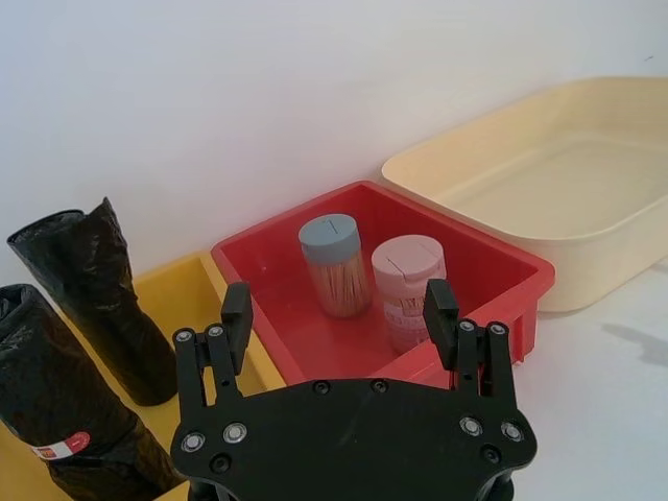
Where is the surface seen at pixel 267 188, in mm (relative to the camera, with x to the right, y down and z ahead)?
(-69, -68, 435)

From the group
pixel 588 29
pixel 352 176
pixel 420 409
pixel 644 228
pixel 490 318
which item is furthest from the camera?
pixel 588 29

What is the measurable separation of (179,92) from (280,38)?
11.0cm

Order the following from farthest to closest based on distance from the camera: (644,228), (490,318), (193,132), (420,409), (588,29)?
(588,29) > (193,132) > (644,228) > (490,318) > (420,409)

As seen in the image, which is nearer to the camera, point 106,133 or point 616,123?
point 106,133

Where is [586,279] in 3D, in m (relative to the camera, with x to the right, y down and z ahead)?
(0.196, 0.021, 0.316)

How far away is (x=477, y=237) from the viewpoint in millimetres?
324

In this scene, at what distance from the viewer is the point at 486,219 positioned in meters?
0.486

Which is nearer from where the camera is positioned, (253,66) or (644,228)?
(644,228)

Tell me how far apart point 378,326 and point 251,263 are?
0.486 ft

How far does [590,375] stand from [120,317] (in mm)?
337

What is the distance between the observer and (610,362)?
0.297m

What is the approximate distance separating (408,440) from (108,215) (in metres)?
0.255

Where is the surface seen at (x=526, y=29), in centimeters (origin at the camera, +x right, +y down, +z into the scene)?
(24.9, -28.6, 52.3)

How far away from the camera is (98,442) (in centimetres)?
21.6

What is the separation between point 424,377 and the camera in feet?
0.780

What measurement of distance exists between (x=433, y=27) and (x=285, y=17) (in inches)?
7.11

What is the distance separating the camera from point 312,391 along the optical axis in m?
0.116

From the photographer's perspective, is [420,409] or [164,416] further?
[164,416]

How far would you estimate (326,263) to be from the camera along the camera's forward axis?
34.2 centimetres

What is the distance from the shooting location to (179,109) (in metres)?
0.366

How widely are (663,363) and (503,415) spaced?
266 millimetres

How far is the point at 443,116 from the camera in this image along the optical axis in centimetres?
51.5
